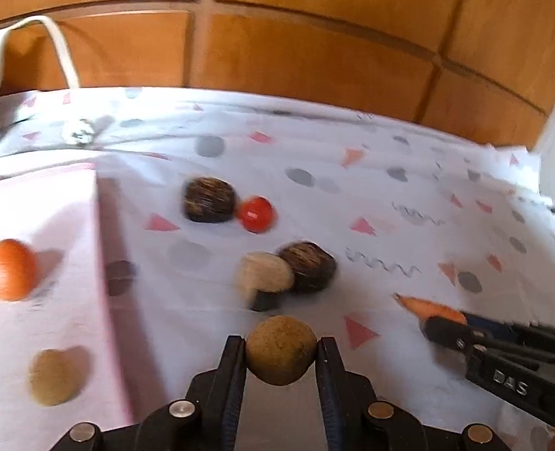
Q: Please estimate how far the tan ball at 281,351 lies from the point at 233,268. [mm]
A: Approx. 129 millimetres.
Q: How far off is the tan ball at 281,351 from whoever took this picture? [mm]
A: Approx. 105 millimetres.
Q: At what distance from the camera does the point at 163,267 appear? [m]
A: Approx. 0.213 metres.
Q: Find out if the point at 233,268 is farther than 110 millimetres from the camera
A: Yes.
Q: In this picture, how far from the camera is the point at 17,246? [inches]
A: Approx. 6.0 inches.
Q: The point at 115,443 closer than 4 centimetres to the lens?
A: No.
